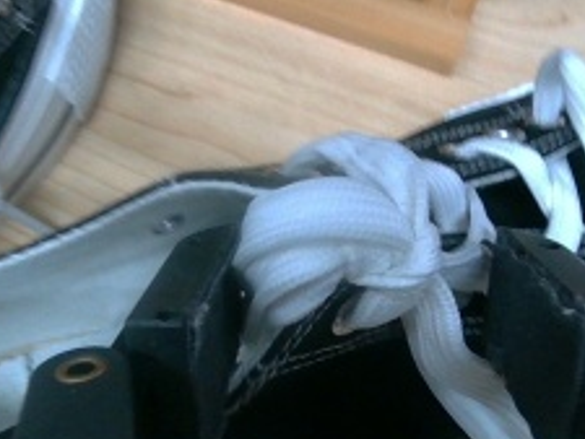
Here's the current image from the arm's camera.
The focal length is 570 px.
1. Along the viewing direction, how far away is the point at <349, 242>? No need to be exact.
approx. 0.09 m
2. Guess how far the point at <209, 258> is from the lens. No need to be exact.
approx. 0.09 m
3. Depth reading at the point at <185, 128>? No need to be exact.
approx. 0.20 m
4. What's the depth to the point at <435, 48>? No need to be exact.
approx. 0.21 m
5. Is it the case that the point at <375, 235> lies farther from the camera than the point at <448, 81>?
no
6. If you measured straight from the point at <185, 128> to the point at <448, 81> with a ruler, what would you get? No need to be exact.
approx. 0.10 m
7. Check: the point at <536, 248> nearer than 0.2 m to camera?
yes
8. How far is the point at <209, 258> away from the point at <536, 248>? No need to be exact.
approx. 0.05 m
